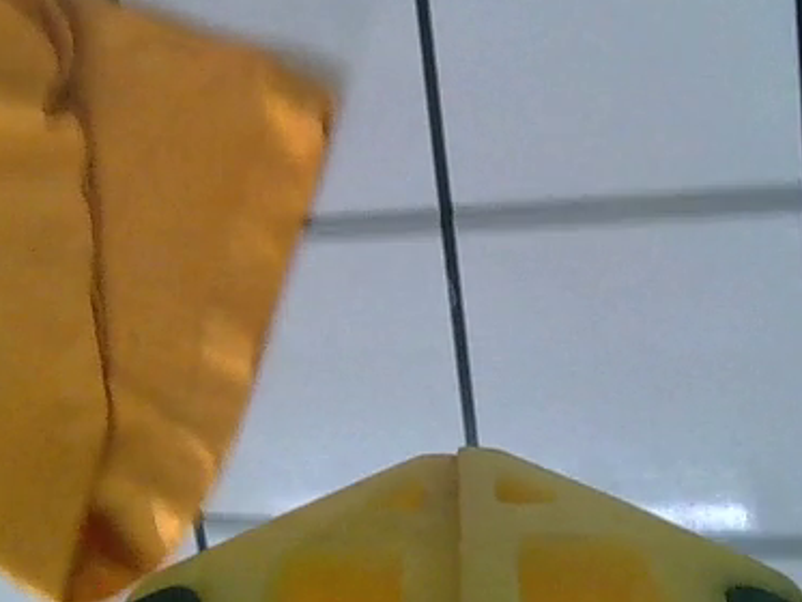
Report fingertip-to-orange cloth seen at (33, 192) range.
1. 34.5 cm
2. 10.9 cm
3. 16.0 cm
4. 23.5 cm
4. 23.5 cm
